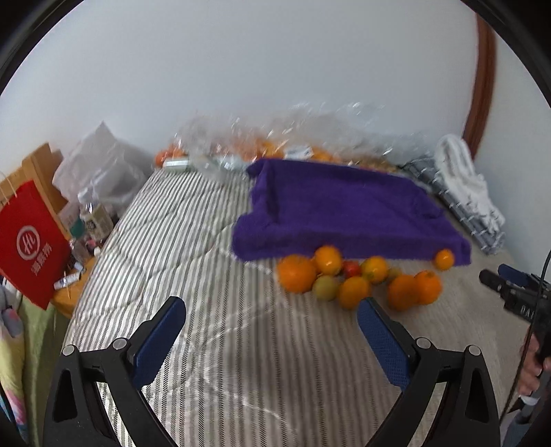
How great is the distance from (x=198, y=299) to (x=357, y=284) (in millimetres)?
159

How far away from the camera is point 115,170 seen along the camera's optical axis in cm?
37.8

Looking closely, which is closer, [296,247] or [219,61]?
[296,247]

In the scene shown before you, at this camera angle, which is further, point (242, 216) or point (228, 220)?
point (228, 220)

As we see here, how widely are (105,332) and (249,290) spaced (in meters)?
0.165

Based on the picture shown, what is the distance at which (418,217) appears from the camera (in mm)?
326

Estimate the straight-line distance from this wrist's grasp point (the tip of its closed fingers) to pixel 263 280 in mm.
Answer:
93

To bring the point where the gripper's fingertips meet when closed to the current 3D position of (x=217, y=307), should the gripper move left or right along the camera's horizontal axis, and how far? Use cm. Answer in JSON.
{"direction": "left", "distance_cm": 5.4}

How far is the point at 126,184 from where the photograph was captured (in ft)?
1.399

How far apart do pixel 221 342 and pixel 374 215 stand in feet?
0.965

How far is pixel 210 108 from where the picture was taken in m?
0.429

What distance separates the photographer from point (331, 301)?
207 millimetres

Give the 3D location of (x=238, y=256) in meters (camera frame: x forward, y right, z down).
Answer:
(0.236, -0.038, 0.021)

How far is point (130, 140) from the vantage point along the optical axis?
44.8 cm

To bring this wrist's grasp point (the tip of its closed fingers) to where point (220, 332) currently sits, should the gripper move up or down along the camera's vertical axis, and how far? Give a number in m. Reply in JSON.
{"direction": "down", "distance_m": 0.051}

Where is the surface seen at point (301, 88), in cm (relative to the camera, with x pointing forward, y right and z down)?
(40.6, 6.7, -35.4)

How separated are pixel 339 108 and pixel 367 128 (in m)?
0.083

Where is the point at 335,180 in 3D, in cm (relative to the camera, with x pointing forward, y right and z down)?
(38.9, 12.3, -11.3)

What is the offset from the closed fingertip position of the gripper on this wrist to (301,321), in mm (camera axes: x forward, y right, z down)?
(59, 28, 45)

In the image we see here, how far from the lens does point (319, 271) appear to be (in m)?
0.220

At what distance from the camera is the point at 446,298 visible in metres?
0.205

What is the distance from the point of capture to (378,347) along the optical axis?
0.082 meters

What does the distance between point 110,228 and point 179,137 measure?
0.247 metres

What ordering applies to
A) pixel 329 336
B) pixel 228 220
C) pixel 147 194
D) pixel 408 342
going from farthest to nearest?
pixel 147 194 > pixel 228 220 > pixel 329 336 > pixel 408 342

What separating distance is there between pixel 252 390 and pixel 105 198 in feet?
1.625

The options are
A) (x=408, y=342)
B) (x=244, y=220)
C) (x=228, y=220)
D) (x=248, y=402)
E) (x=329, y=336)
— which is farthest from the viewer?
(x=228, y=220)

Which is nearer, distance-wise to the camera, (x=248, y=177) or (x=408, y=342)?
(x=408, y=342)
